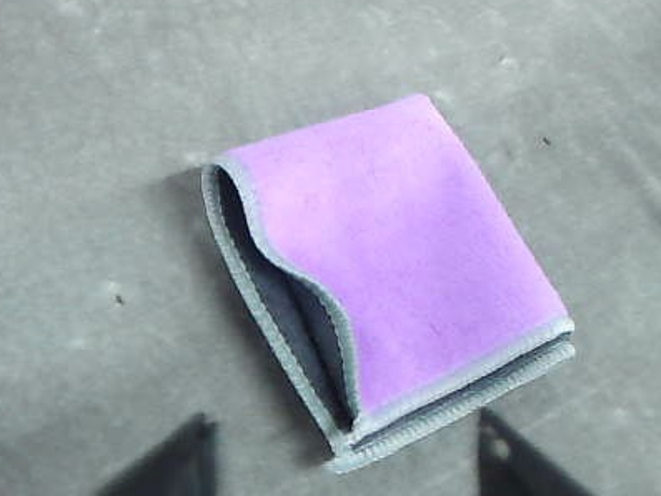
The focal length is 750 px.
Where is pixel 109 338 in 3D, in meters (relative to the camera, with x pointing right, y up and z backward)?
(-0.079, -0.033, -0.273)

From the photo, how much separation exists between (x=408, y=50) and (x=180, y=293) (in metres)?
0.174

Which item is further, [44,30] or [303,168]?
[44,30]

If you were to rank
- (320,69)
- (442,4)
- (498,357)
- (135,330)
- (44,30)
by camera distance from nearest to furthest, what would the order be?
(135,330) < (498,357) < (44,30) < (320,69) < (442,4)

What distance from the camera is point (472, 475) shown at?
0.285 meters

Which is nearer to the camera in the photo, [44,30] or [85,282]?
[85,282]

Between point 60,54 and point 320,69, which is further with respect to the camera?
point 320,69

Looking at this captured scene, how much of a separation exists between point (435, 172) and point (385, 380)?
9.6 centimetres

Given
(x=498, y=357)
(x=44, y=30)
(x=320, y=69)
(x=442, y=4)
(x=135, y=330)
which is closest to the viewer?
(x=135, y=330)

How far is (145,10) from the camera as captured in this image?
34.5 centimetres

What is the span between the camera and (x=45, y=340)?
267mm

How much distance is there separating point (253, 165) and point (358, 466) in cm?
12.2

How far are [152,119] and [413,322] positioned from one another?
0.453ft

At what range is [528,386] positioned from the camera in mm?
310

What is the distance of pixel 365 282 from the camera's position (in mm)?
298

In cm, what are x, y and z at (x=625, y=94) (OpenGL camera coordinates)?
(15.8, 8.2, -40.5)

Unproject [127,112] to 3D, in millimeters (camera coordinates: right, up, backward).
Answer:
(-85, 57, -318)

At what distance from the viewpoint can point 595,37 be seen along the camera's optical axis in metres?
0.420

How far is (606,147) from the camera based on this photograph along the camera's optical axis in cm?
38.2

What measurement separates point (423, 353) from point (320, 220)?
66mm

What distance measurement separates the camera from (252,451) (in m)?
0.268

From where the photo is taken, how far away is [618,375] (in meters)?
0.324

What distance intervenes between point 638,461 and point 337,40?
0.760 ft
